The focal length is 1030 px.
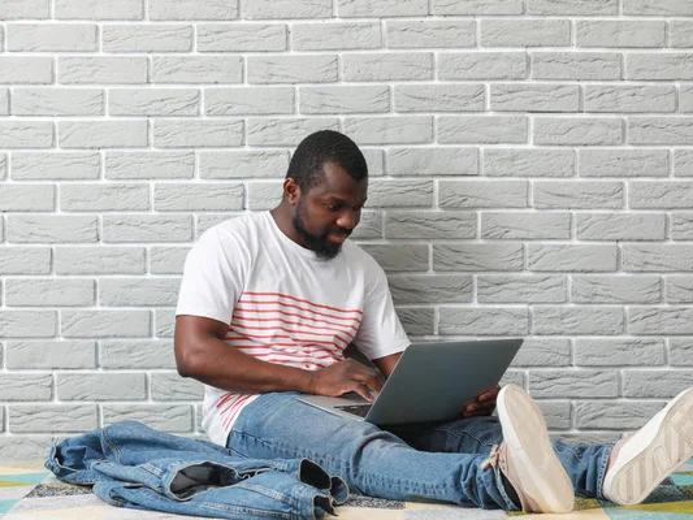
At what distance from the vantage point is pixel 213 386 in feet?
8.44

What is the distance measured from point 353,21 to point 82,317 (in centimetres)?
116

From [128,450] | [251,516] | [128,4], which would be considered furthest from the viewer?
[128,4]

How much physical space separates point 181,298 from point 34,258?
2.11 ft

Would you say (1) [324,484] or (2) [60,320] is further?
(2) [60,320]

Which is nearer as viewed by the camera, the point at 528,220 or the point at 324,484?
the point at 324,484

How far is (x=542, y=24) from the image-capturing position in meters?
2.96

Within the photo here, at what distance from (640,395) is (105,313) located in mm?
1573

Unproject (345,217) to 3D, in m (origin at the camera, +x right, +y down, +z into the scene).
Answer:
(0.00, -0.11, 2.69)

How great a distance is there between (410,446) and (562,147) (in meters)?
1.05

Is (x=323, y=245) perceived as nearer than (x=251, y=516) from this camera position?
No

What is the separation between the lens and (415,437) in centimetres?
261

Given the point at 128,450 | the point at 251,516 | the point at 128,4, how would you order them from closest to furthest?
the point at 251,516
the point at 128,450
the point at 128,4

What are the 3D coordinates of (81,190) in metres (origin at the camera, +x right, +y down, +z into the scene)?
(-0.77, -0.20, 2.98)

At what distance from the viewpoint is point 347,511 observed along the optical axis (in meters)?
2.13

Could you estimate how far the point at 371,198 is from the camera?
3.00 metres

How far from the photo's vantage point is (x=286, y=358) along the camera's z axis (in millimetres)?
2637

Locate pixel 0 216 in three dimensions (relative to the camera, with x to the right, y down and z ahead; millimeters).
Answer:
(-1002, -126, 2981)

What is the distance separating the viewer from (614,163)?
299 cm

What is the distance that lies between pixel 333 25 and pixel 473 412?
1.18 m

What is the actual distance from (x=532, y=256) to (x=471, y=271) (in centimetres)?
18

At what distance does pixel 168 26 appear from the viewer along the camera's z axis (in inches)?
117

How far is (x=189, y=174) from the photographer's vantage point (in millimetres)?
2977
